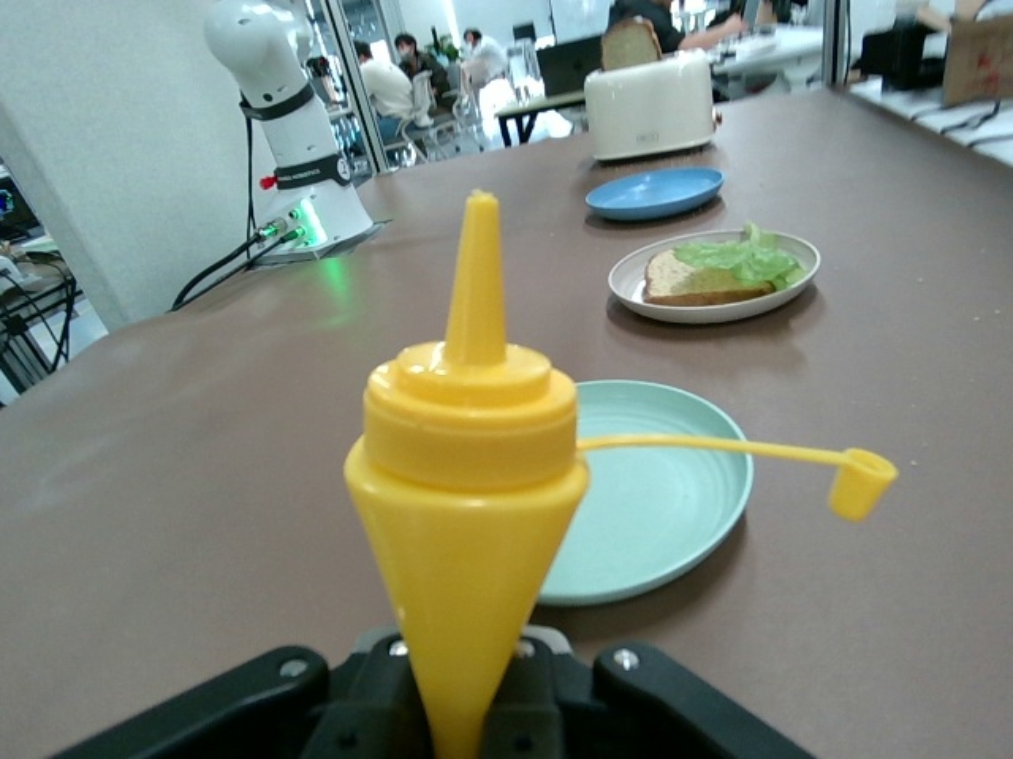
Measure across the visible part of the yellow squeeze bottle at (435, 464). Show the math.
True size ≈ 4.3 cm
Edge pixels: (363, 435), (569, 519)
Size in pixels = √((569 − 363)² + (519 − 435)²) = 222 px
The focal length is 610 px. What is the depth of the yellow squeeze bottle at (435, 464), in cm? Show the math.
Depth = focal length × true size ÷ size in pixels = 610 × 4.3 ÷ 222 = 11.8 cm
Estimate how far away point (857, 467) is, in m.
0.19
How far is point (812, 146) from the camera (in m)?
1.01
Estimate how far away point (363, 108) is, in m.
1.66
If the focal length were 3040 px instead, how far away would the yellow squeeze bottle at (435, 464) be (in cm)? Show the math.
Depth = focal length × true size ÷ size in pixels = 3040 × 4.3 ÷ 222 = 58.9 cm
